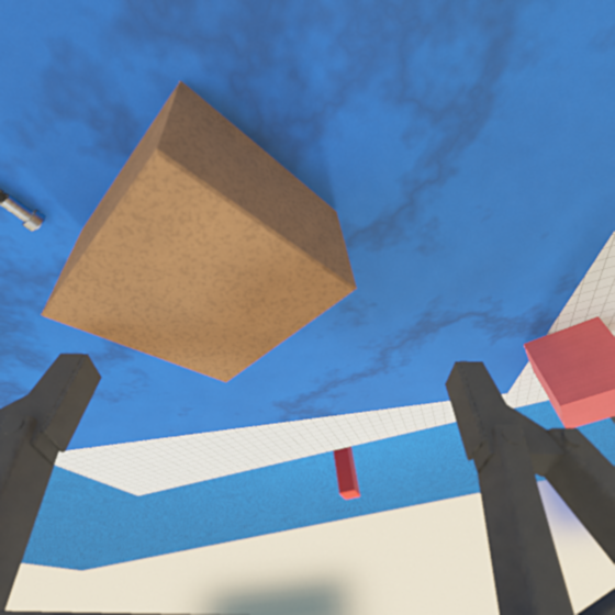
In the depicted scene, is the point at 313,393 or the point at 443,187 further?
the point at 313,393

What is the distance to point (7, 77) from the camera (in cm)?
11.0

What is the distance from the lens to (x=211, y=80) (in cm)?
11.6

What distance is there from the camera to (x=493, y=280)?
19.7cm

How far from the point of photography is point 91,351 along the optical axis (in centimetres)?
20.7

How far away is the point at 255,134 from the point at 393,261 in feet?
0.28

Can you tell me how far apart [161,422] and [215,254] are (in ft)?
0.69

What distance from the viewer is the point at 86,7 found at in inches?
3.93

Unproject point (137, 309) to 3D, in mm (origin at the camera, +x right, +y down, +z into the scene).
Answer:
(-54, 1, 121)

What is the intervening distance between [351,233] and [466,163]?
51mm

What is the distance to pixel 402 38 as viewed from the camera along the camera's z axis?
112mm

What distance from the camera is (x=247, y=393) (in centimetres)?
25.7

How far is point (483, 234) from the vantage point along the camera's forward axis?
0.566 feet

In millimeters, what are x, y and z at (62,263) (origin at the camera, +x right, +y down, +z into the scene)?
(-104, -19, 161)

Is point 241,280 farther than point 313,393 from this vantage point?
No

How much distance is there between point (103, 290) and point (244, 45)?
0.08 metres
